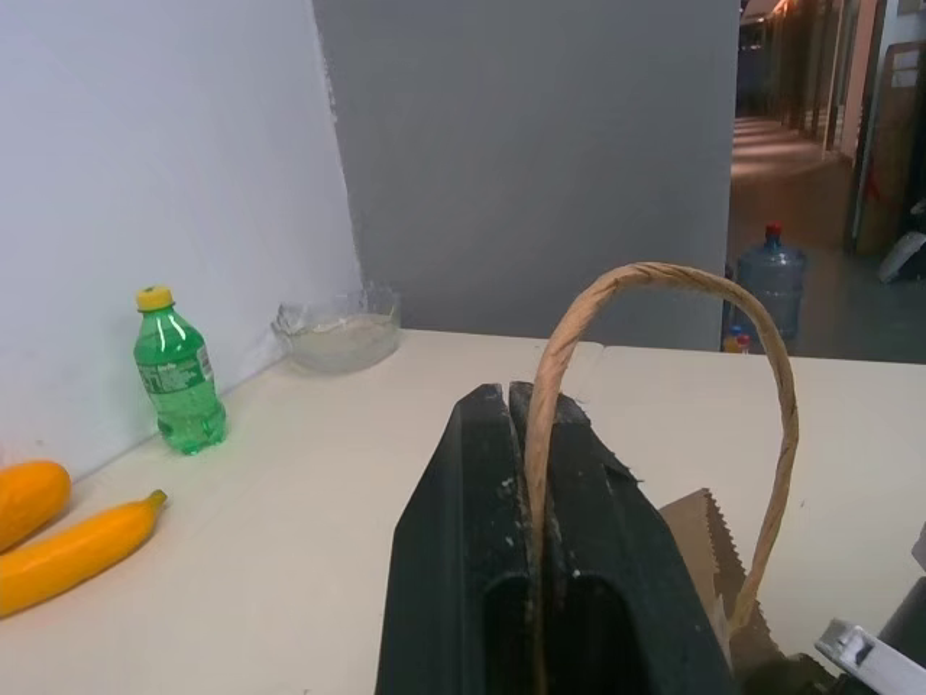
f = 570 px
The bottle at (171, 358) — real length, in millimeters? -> 162 millimeters.
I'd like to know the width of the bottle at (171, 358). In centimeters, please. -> 6.0 centimeters.
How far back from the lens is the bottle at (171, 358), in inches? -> 20.2 inches.
